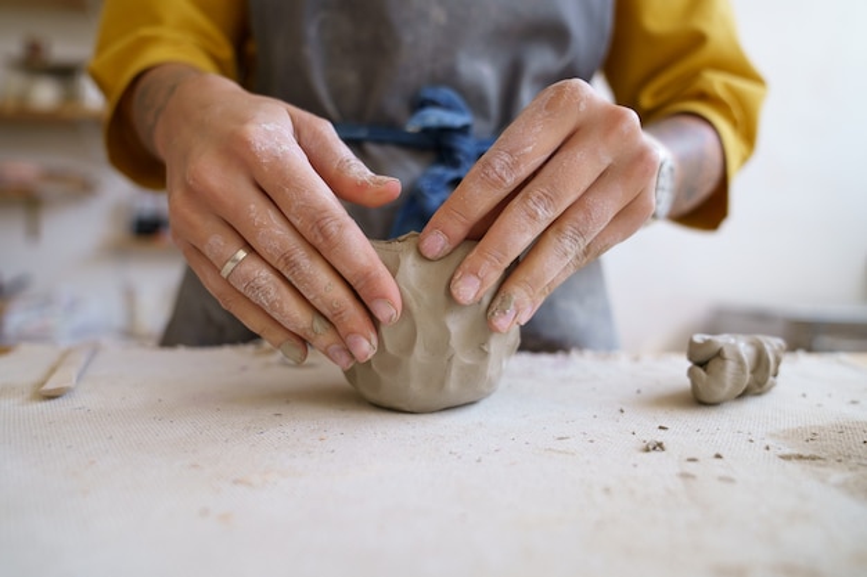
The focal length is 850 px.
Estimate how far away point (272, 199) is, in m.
0.437
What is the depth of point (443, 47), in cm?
60.5
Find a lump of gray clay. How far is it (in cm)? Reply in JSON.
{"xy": [431, 338], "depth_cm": 45.2}
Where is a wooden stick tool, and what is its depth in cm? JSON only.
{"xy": [68, 370], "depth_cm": 51.1}
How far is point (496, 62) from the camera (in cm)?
62.2
